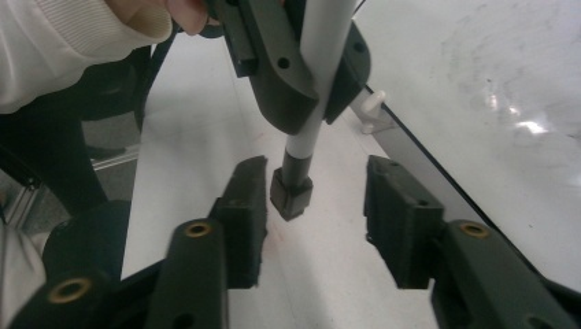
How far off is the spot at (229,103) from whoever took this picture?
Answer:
12.9 in
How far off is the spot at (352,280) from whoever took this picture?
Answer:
7.2 in
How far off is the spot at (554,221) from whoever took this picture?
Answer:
5.6 in
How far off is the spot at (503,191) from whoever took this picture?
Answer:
6.4 in
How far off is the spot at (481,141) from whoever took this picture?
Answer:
7.0 in
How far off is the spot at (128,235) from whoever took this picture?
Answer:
9.0 in
